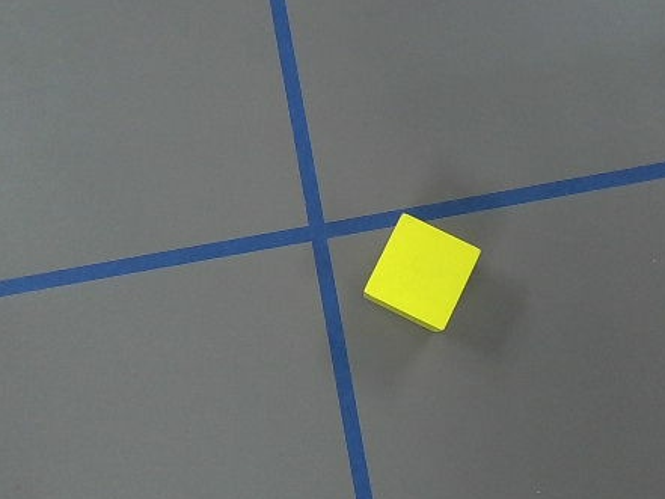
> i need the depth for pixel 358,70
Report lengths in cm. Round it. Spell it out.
Forty-six centimetres
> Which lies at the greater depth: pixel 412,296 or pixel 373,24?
Pixel 373,24
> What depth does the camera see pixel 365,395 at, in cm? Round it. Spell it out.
Forty-four centimetres
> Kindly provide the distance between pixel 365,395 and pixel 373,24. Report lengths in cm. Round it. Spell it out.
Twenty-four centimetres
